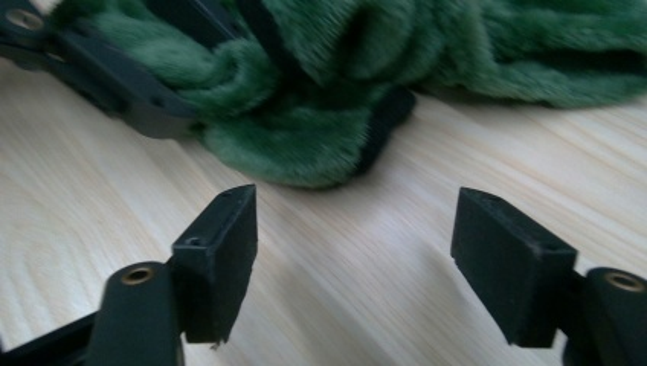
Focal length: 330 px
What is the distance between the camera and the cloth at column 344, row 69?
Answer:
13.7 cm
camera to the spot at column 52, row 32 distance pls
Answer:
10.0 cm
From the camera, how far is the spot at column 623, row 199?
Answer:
12.2 cm
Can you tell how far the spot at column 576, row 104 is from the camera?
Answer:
14.4 cm
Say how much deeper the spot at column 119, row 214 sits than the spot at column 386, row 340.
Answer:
2.9 cm
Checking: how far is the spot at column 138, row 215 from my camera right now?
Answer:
13.2 cm
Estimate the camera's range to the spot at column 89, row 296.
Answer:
11.7 cm
